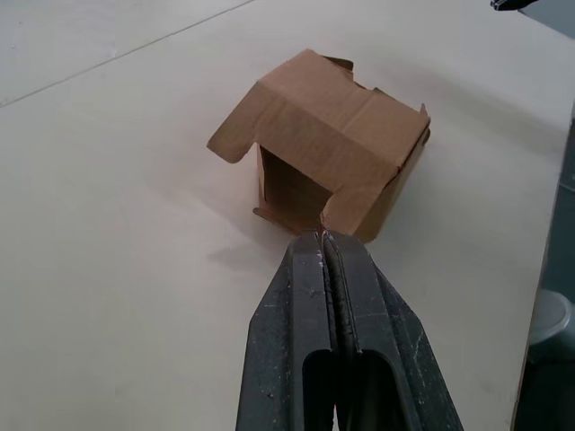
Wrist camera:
<question>The surface at (x=279, y=282) is it farther from camera than the surface at (x=323, y=81)?</question>
<answer>no</answer>
<question>Please tell me the depth of the surface at (x=270, y=146) as seen from the camera. [cm] Leave out the unit.</question>
<answer>21.7</answer>
<question>camera to the surface at (x=331, y=100) distance pls
[cm] Leave out the unit.</question>
<answer>23.5</answer>
<question>Report the point-to-point distance between the surface at (x=365, y=151) and the surface at (x=270, y=146). [cm] Leave out the unit.</question>
<answer>5.8</answer>
